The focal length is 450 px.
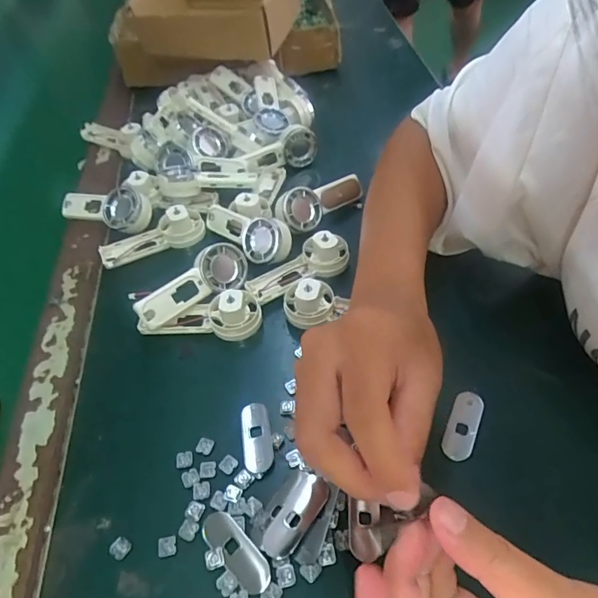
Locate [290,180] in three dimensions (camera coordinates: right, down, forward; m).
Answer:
(-0.009, -0.125, 0.482)

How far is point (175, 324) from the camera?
353 mm

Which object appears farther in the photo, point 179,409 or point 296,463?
point 179,409

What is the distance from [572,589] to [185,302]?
28.8cm

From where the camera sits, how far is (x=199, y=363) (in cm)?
34.2

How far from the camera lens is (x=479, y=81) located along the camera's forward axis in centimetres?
31.8

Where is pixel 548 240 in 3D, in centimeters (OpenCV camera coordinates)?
(17.1, -4.0, 30.4)

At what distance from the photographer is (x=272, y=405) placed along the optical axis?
12.24 inches

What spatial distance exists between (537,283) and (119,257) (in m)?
0.35

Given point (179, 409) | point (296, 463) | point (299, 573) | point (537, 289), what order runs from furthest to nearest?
point (537, 289) → point (179, 409) → point (296, 463) → point (299, 573)

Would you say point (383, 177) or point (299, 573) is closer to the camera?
point (299, 573)

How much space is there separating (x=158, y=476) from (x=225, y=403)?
0.06 m

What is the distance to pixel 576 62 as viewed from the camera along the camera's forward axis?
9.15 inches

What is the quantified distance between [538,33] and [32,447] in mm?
401

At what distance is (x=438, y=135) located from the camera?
13.87 inches

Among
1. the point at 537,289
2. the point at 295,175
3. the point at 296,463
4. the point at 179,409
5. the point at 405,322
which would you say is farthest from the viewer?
the point at 295,175

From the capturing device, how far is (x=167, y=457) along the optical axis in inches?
11.62

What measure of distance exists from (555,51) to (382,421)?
0.714ft

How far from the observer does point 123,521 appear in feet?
0.88

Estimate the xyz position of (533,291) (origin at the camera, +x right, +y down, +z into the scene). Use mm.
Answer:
(193, -6, 365)

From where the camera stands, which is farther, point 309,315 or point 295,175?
point 295,175

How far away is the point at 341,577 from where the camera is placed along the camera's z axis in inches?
9.46

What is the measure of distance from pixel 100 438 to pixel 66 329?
0.10 metres
